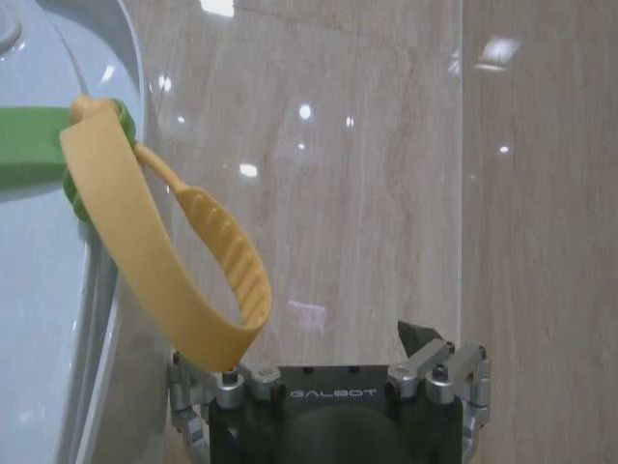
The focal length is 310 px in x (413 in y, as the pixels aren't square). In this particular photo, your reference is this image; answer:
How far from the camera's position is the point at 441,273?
475 millimetres

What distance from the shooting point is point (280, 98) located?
0.506 m

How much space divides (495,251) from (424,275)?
0.343ft

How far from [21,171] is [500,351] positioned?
437 millimetres

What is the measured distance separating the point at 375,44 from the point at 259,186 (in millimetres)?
273

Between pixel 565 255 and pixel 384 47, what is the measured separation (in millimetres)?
372

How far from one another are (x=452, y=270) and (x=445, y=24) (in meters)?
0.334

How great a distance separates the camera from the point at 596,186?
26.9cm

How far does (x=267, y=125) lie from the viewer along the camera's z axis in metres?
0.497

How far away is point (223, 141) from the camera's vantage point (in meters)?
0.483

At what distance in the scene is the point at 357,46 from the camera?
20.91 inches

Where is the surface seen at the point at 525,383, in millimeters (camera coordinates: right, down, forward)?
(221, 114, 322)

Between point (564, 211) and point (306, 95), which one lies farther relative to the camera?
point (306, 95)

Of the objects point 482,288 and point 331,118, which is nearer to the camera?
point 482,288

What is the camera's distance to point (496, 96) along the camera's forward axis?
0.433 metres

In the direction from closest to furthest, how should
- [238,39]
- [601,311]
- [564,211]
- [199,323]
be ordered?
1. [199,323]
2. [601,311]
3. [564,211]
4. [238,39]

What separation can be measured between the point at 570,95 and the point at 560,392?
0.216m

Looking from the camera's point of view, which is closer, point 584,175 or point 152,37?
point 584,175

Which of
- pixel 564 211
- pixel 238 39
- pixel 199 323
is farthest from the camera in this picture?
pixel 238 39

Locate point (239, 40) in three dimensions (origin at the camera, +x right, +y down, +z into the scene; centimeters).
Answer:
(-12.2, -24.5, 51.3)

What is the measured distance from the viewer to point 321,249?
0.472 meters

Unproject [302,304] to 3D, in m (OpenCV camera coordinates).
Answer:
(-0.016, 0.073, 0.456)

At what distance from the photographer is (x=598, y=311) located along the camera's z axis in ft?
0.835
